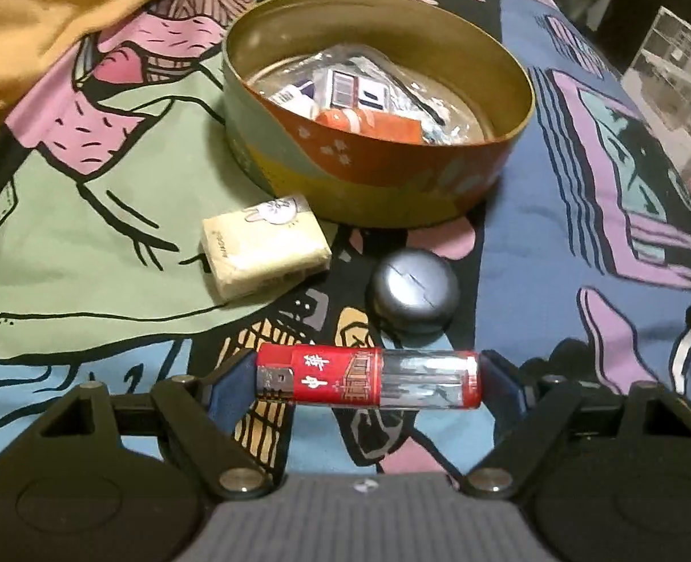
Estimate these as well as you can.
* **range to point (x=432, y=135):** 35.4 cm
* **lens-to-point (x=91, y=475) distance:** 5.6 cm
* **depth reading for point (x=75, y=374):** 21.0 cm
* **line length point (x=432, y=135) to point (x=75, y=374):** 33.2 cm
